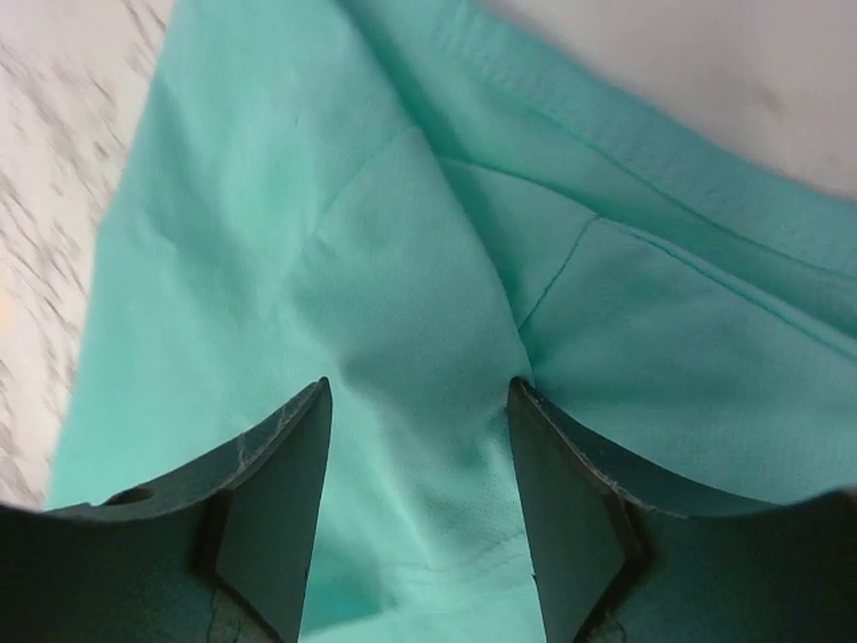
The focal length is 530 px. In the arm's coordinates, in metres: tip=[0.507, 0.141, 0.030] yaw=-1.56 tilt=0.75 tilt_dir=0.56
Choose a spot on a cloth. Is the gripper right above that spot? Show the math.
Cloth: at (384, 197)
Spot straight below the gripper: (429, 388)
Gap right in the image ≈ -0.015 m
Gap up in the image ≈ 0.055 m
Image right, in the arm's axes = (cos(yaw), sin(yaw)) = (cos(-1.56), sin(-1.56)) = (0.011, -1.000)
Image up, in the arm's axes = (-sin(yaw), cos(yaw)) = (1.000, 0.011)
Move = gap right × image right + gap up × image up = -0.015 × (0.011, -1.000) + 0.055 × (1.000, 0.011) = (0.055, 0.016) m
New position = tip + move = (0.507, 0.141) + (0.055, 0.016) = (0.562, 0.157) m
Length of the move = √(0.055² + 0.016²) = 0.057 m
Lined up (within 0.02 m)? 0.057 ≥ 0.02, so no
